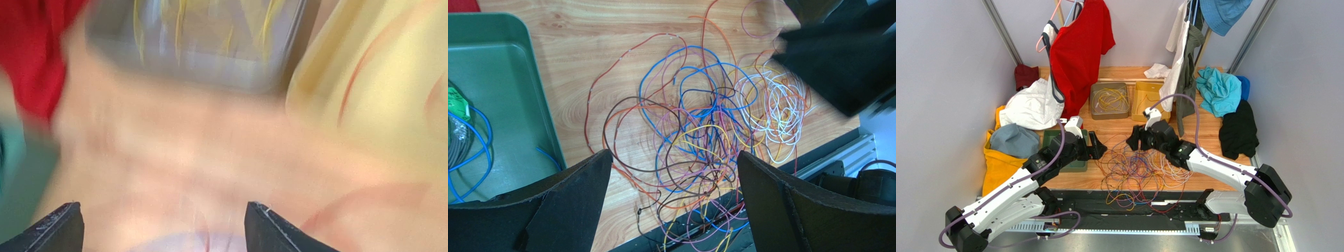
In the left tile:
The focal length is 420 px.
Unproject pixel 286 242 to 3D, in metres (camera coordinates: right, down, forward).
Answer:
(0.015, 0.029, 0.102)

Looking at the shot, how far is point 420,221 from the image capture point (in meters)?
0.30

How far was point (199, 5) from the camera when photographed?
0.41 metres

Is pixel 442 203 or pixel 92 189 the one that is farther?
pixel 92 189

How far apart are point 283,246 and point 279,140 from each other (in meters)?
0.25

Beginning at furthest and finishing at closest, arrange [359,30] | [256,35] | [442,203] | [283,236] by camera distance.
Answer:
[256,35] → [359,30] → [442,203] → [283,236]

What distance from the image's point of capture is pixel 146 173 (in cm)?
36.1

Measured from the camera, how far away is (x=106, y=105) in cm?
39.8

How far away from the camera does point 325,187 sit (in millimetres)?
322

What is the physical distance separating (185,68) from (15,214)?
0.20 metres

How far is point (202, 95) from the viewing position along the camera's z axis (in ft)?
1.23

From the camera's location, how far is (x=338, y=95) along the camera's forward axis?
0.34m

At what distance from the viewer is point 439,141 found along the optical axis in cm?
31.4

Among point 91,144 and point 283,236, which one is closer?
point 283,236

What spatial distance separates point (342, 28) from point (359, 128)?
7.7cm

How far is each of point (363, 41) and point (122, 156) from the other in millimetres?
223

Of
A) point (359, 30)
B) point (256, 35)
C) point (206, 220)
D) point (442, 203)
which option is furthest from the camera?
point (256, 35)

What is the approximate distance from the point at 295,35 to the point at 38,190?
26.3 cm

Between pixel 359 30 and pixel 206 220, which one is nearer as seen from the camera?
pixel 206 220

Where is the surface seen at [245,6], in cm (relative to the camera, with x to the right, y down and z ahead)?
(1.7, -10.8, 39.6)

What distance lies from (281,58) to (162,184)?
0.467 feet

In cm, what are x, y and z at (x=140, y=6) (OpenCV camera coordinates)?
(-8.7, -12.2, 42.8)

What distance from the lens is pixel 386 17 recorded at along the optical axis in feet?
1.18
